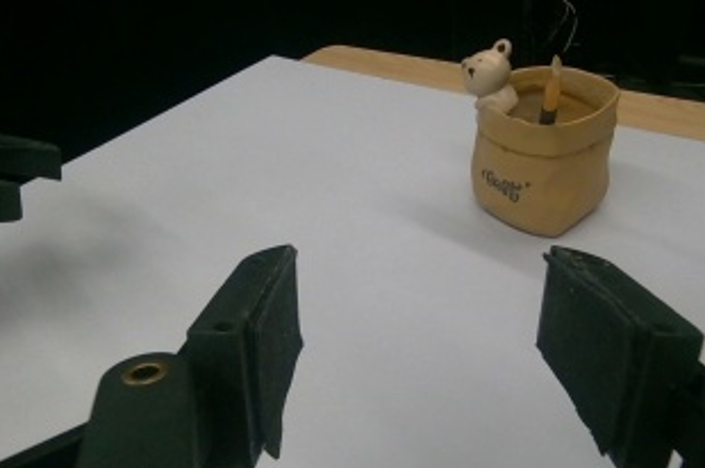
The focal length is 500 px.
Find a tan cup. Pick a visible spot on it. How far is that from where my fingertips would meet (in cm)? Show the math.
Where the fingertips would meet: at (420, 301), depth ≈ 11.2 cm
Tan cup: at (540, 164), depth ≈ 27.1 cm
Ahead = object depth - fingertip depth = 27.1 - 11.2 = 15.9 cm
Right of the fingertips ≈ 7.8 cm
Down from the fingertips ≈ -6.6 cm
Total distance = sqrt(ahead^2 + right^2 + down^2) = sqrt(15.9^2 + 7.8^2 + (-6.6)^2) = 18.9 cm
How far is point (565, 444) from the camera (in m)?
0.213
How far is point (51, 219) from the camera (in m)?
0.436
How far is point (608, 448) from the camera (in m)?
0.082
